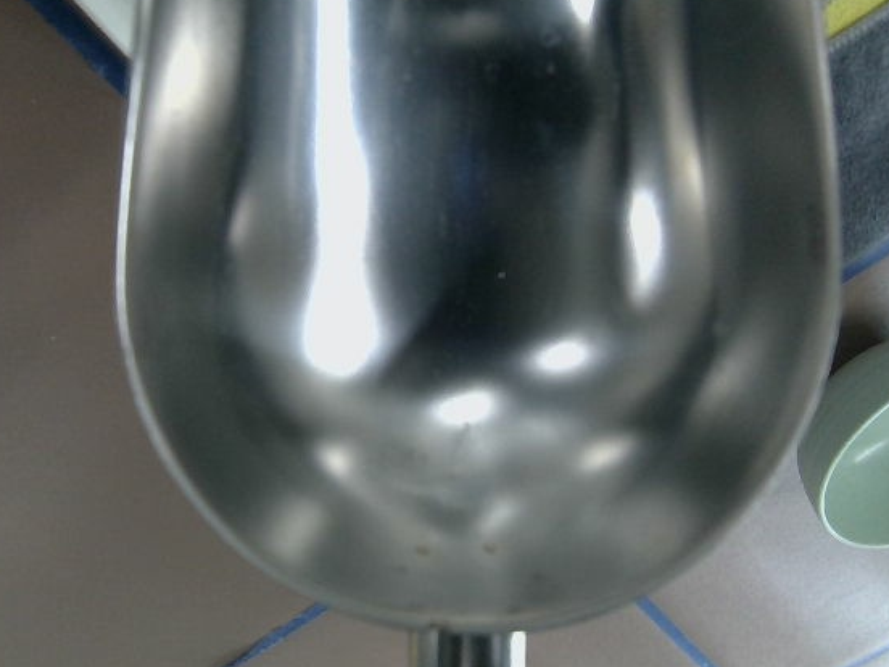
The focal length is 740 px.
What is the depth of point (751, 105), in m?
0.138
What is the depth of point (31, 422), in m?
0.344
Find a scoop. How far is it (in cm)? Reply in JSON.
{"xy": [479, 245], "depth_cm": 13.4}
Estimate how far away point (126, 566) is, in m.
0.408
